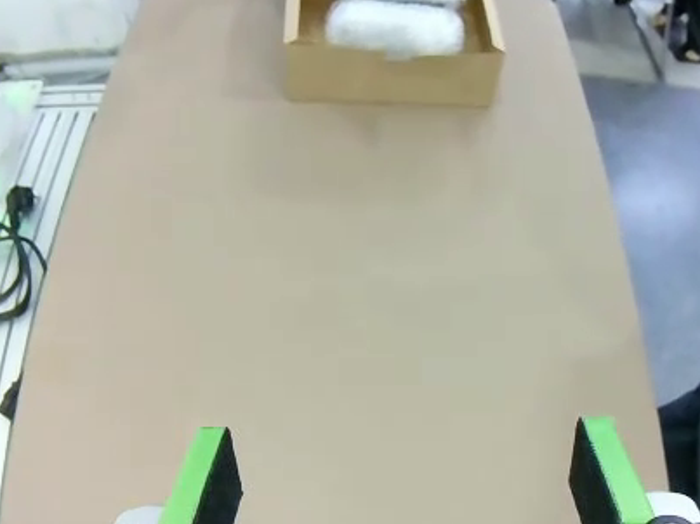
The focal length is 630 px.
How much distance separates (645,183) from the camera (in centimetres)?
186.6

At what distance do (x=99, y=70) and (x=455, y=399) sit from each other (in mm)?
1858

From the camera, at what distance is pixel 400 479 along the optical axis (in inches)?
20.04

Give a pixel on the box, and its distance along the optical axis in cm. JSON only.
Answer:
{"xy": [395, 82], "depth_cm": 69.4}

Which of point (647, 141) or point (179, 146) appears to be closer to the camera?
point (179, 146)

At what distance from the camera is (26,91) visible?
89.6 cm

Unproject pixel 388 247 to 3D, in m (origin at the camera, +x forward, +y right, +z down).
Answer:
(0.624, 0.037, -0.014)

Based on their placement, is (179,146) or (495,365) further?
(179,146)

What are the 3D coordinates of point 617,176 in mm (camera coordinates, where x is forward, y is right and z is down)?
(1873, 841, -273)

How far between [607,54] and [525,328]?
1964mm

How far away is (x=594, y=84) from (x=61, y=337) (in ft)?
6.643

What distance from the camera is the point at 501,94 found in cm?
73.9

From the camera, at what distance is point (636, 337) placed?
0.577 m

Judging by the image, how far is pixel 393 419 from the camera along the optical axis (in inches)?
21.09

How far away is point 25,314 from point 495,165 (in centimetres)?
59.4

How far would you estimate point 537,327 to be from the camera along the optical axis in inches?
22.92

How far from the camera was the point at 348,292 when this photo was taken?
1.960 feet

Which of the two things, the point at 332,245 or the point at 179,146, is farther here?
the point at 179,146
